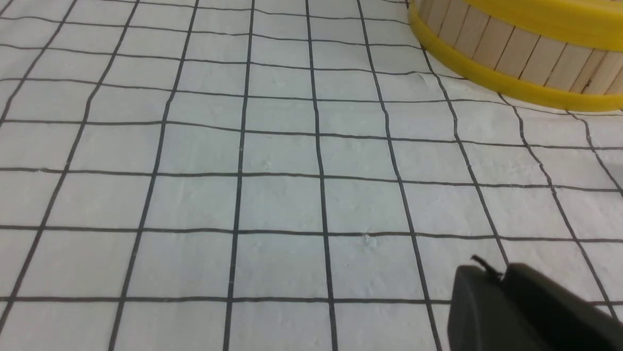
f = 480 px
Q1. Is pixel [183, 290] less than 0.5 metres away from where the picture was taken?
a. Yes
b. No
A1. a.

Q2. Would you say pixel [603, 338] sits under 0.07 metres away from the camera?
a. Yes
b. No
A2. b.

Q3. Along the viewing direction, how far away is pixel [557, 199]?
a. 0.553 metres
b. 0.293 metres
A3. b.

Q4. Of pixel [230, 177] and pixel [3, 250], which sits deeper in the scene?
a. pixel [3, 250]
b. pixel [230, 177]
A4. b.

Q5. Camera-to-pixel [365, 72] range?
a. 0.364 metres
b. 0.700 metres
A5. a.

Q6. Depth estimate for pixel [307, 289], please.
a. 0.228 metres
b. 0.154 metres
c. 0.499 metres
d. 0.338 metres
A6. a.

Q7. What distance is there between pixel [365, 72] and pixel [307, 289]?
a. 0.024 metres
b. 0.049 metres
c. 0.097 metres
d. 0.194 metres
A7. d.

